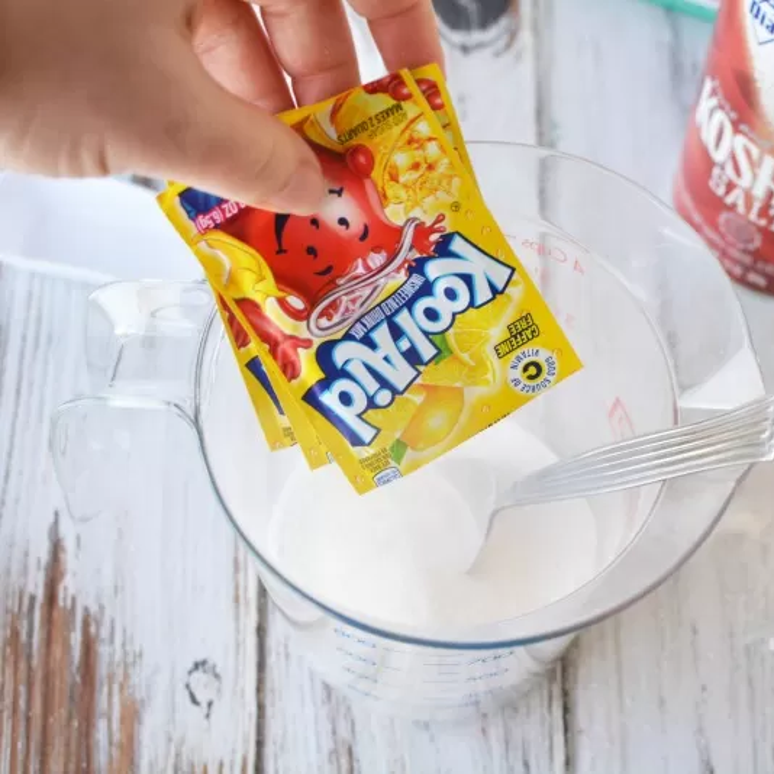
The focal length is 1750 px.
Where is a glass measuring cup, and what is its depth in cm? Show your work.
Location: (619, 393)
Endpoints: (74, 515), (752, 358)
Apparent size = sqrt((752 - 74)**2 + (515 - 358)**2) = 696 px
Actual size ~ 19.0 cm
Depth = focal length * actual size / apparent size = 1750 * 19.0 / 696 = 47.8 cm
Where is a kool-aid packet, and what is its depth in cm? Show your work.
Location: (381, 287)
Endpoints: (303, 107), (448, 450)
Apparent size = sqrt((448 - 303)**2 + (450 - 107)**2) = 372 px
Actual size ~ 9.4 cm
Depth = focal length * actual size / apparent size = 1750 * 9.4 / 372 = 44.2 cm
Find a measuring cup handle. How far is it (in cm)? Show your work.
Location: (128, 386)
Endpoints: (70, 513), (174, 284)
Apparent size = sqrt((174 - 70)**2 + (513 - 284)**2) = 252 px
Actual size ~ 6.6 cm
Depth = focal length * actual size / apparent size = 1750 * 6.6 / 252 = 45.8 cm
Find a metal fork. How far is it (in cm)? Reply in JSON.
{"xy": [657, 457], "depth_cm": 44.2}
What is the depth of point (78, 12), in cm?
37.2
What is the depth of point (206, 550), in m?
0.540
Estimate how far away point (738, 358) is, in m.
0.460
